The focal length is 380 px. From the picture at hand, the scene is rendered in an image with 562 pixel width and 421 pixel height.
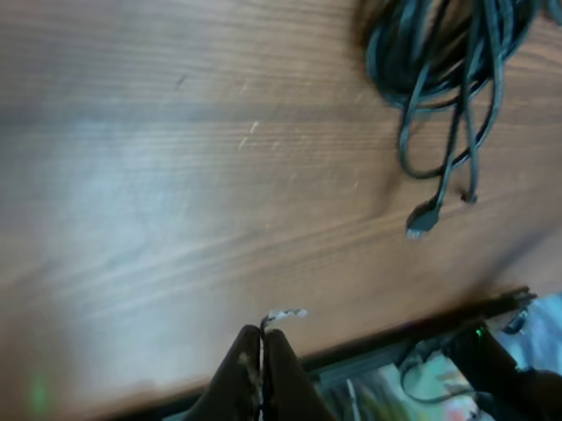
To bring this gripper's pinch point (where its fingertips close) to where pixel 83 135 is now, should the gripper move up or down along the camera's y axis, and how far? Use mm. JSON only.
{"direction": "up", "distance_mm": 68}

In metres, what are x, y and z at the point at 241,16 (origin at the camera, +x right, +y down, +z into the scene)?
(-0.017, -0.084, 0.165)

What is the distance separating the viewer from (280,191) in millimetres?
242

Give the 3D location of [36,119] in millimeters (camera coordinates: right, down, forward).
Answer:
(-103, -38, 156)

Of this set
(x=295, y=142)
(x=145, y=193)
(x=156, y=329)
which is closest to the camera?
(x=145, y=193)

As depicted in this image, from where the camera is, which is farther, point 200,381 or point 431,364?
point 431,364

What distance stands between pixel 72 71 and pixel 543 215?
0.483 meters

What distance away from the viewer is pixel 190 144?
19.4cm

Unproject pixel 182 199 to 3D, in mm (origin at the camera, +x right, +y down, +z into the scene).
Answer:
(-56, -6, 214)

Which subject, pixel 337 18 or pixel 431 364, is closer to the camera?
pixel 337 18

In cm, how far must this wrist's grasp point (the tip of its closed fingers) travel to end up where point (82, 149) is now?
13.2

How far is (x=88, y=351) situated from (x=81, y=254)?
9.8 centimetres

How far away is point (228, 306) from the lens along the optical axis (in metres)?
0.301

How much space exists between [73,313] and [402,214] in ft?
0.833

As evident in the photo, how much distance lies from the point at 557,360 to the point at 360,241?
89.9 cm

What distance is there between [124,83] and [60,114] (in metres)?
0.030

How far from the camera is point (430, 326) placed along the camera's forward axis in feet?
1.616

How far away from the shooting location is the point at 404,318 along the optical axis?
0.466 meters

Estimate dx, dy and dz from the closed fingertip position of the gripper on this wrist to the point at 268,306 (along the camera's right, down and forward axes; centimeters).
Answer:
(-0.6, 4.9, 23.1)

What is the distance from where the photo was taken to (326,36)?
0.187 metres

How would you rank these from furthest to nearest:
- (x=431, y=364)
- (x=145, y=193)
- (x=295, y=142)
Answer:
1. (x=431, y=364)
2. (x=295, y=142)
3. (x=145, y=193)

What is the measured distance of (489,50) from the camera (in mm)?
203

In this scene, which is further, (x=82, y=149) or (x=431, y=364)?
(x=431, y=364)

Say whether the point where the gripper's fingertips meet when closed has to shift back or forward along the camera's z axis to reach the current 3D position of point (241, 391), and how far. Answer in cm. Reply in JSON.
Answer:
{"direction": "back", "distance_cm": 3.3}

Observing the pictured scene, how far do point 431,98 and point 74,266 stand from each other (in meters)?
0.237

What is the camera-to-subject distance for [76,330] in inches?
9.72

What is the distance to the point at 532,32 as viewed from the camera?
244mm
